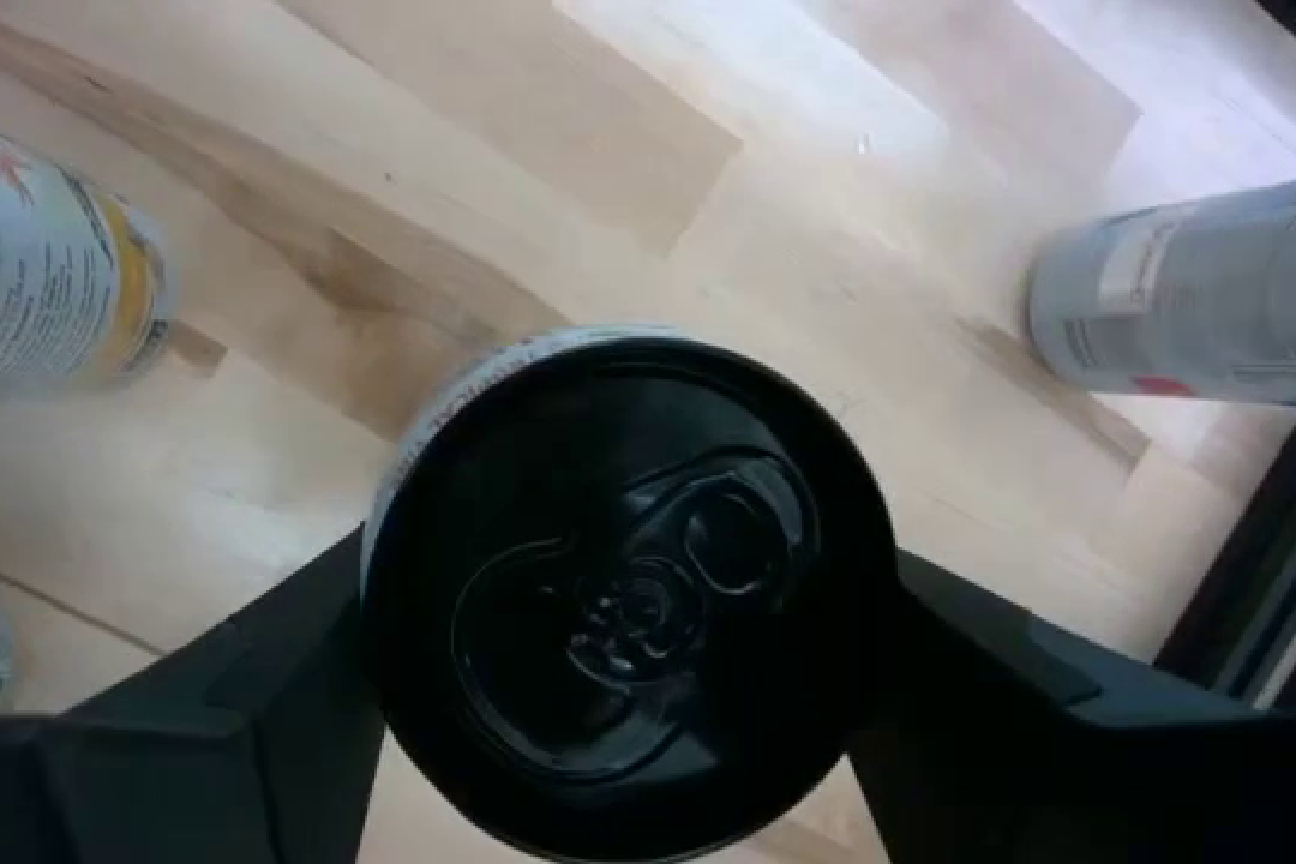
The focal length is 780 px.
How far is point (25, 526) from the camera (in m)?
0.21
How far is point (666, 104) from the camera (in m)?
0.23
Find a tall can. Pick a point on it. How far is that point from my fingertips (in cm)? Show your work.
Where the fingertips would meet: at (623, 560), depth ~ 10.9 cm
Tall can: at (1172, 308), depth ~ 20.3 cm
Ahead = object depth - fingertip depth = 20.3 - 10.9 = 9.4 cm
Right of the fingertips ~ 15.3 cm
Down from the fingertips ~ -5.0 cm
Distance = sqrt(ahead**2 + right**2 + down**2) = sqrt(9.4**2 + 15.3**2 + (-5.0)**2) = 18.6 cm
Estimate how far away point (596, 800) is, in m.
0.08
